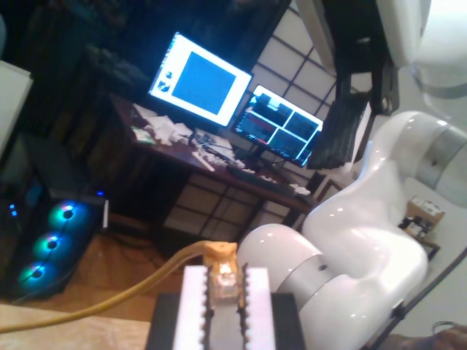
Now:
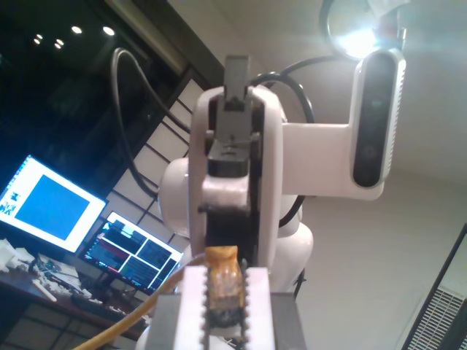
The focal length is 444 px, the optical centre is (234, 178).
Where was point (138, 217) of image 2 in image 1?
[283, 89]
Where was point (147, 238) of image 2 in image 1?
[293, 111]
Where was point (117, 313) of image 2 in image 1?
[268, 181]
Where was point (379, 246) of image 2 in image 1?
out of view
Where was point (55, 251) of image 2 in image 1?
[209, 125]
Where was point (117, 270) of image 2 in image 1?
[266, 142]
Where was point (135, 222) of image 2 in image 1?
[281, 94]
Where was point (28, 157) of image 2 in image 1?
[176, 34]
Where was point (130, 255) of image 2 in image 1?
[277, 128]
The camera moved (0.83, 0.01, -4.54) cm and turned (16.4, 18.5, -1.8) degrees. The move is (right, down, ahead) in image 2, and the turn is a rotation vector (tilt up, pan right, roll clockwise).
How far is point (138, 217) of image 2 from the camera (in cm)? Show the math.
In image 1: (283, 89)
Lens distortion: small
Corrected for the turn = (283, 89) rotated by (-16.4, -18.5, 1.8) degrees = (138, 217)
Disparity in x = 138 - 138 = 0 px, too small to triangulate
Depth: about 266.2 cm
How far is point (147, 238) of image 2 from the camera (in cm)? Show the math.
In image 1: (293, 111)
Lens distortion: small
Corrected for the turn = (293, 111) rotated by (-16.4, -18.5, 1.8) degrees = (147, 240)
Disparity in y = 240 - 238 = 2 px, too small to triangulate
Depth: about 248.1 cm
